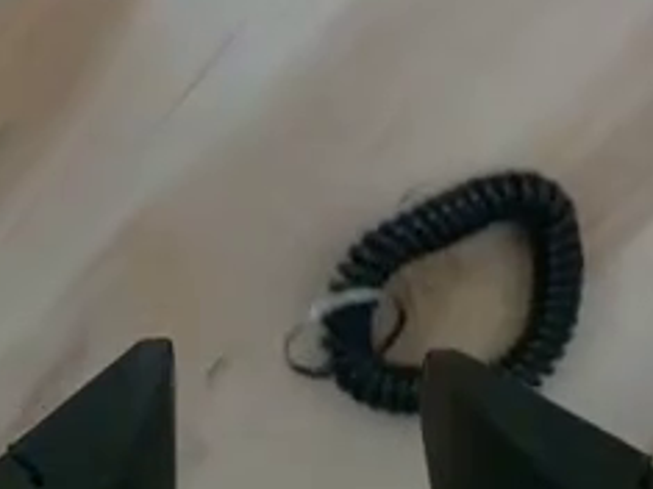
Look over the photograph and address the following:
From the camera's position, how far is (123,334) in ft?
0.56

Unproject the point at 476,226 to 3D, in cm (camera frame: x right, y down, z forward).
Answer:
(2.9, -0.4, 18.0)

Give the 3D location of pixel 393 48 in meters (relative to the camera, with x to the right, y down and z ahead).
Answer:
(0.012, -0.037, 0.171)

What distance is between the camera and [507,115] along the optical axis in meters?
0.18

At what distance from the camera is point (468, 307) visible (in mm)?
188

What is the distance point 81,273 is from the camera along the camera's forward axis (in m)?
0.17

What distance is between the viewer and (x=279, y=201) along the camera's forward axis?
0.17m

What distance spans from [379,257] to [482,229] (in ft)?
0.07

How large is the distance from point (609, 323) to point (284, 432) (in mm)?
73

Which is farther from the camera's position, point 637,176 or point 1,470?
point 637,176

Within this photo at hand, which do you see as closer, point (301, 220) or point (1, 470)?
point (1, 470)

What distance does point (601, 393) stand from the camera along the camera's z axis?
0.20 m

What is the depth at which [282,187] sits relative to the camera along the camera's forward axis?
6.77 inches

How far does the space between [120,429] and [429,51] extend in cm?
11.5

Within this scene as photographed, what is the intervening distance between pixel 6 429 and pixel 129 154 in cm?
5.9

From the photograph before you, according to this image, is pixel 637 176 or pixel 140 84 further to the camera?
pixel 637 176

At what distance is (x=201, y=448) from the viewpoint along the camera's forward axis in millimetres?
180

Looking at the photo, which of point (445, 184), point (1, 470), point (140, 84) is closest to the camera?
point (1, 470)

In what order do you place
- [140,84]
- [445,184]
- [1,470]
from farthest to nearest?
[445,184] > [140,84] > [1,470]

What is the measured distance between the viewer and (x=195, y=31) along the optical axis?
161 millimetres

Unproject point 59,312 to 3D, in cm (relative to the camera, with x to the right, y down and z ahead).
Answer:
(-5.1, 1.3, 16.6)

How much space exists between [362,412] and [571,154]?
0.07 m

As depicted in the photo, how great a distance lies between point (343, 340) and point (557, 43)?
71 millimetres
